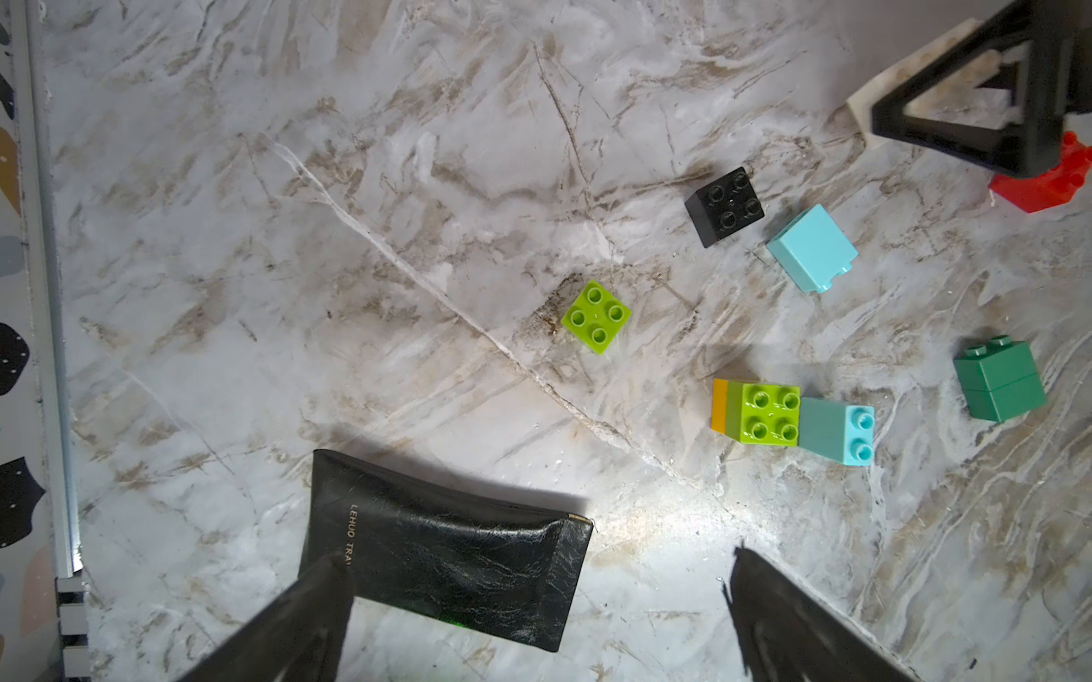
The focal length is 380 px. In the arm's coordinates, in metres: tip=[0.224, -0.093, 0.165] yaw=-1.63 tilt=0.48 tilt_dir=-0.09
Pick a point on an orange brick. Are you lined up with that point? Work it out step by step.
Orange brick: pixel (719, 407)
Where the gripper would land: (535, 437)
Gap right in the picture ~ 0.115 m
Gap up in the picture ~ 0.020 m
Picture right, in the arm's axes = (cos(yaw), sin(yaw)) = (cos(-1.63), sin(-1.63)) = (-0.059, -0.998)
Picture up, in the arm's axes = (-sin(yaw), cos(yaw)) = (0.998, -0.059)
Move = gap right * picture right + gap up * picture up = 0.115 * (-0.059, -0.998) + 0.020 * (0.998, -0.059) = (0.013, -0.116) m
Target = tip + move = (0.224, -0.093) + (0.013, -0.116) = (0.237, -0.209) m
Length of the move = sqrt(0.013**2 + (-0.116)**2) = 0.117 m
Lined up (within 0.02 m)? 0.117 >= 0.02, so no
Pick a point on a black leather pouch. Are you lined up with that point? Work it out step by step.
Black leather pouch: pixel (448, 566)
Where the gripper would land: (535, 437)
Gap right in the picture ~ -0.054 m
Gap up in the picture ~ -0.070 m
Picture right, in the arm's axes = (cos(yaw), sin(yaw)) = (cos(-1.63), sin(-1.63)) = (-0.059, -0.998)
Picture up, in the arm's axes = (-sin(yaw), cos(yaw)) = (0.998, -0.059)
Move = gap right * picture right + gap up * picture up = -0.054 * (-0.059, -0.998) + (-0.070) * (0.998, -0.059) = (-0.067, 0.058) m
Target = tip + move = (0.224, -0.093) + (-0.067, 0.058) = (0.157, -0.035) m
Length of the move = sqrt((-0.067)**2 + 0.058**2) = 0.089 m
Lined up (within 0.02 m)? 0.089 >= 0.02, so no
